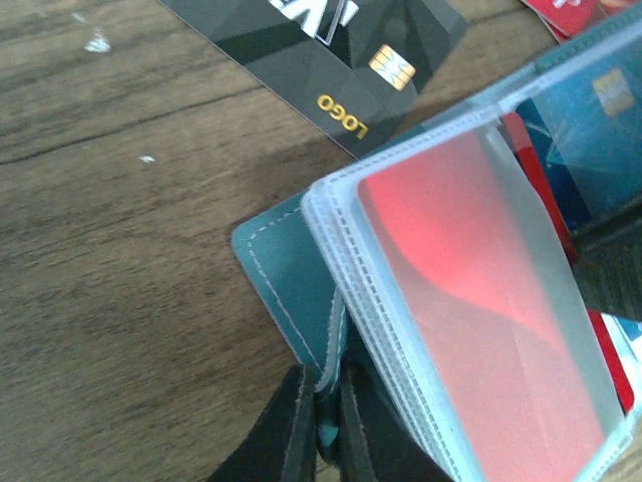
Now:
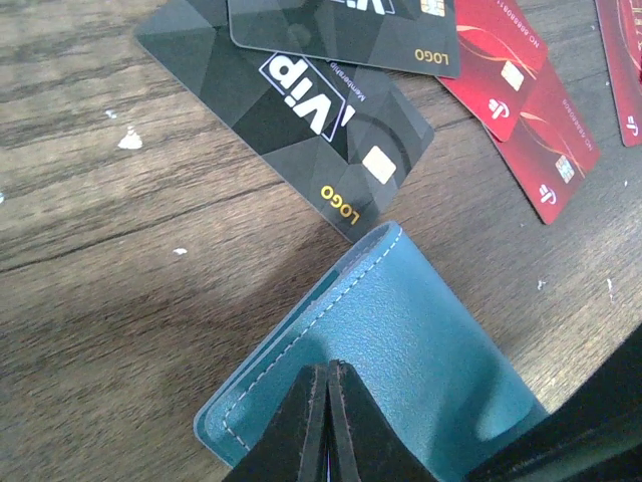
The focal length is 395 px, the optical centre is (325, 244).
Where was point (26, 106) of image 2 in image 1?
out of view
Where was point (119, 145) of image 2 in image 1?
[86, 48]
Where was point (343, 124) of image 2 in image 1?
[344, 23]
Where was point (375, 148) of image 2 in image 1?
[387, 48]
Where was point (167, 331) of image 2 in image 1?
[130, 242]
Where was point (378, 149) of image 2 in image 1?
[391, 49]
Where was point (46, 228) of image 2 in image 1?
[13, 130]
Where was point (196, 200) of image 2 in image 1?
[165, 105]
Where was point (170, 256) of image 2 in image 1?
[136, 163]
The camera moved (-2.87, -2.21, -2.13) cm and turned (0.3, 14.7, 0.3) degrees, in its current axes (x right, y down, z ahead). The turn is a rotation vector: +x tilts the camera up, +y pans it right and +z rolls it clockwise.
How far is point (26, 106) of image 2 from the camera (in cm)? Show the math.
Same point in image 1: out of view, so can't triangulate
Depth by eye ≈ 9.1 cm
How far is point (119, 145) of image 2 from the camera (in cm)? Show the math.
Same point in image 1: (86, 48)
Lens distortion: small
Corrected for the turn = (86, 48) rotated by (-0.3, -14.7, -0.3) degrees = (-83, 8)
Shift in x = -83 − 119 = -202 px
Pixels from centre = -83 − 325 = -408 px
Depth = (focal length × move right − pixels from centre × move ahead) ÷ shift = (395 × (-2.87) − (-408) × (-2.13)) ÷ (-202) = (-1133.65 − 869.04) ÷ (-202) = -2002.69 ÷ (-202) = 9.9 cm
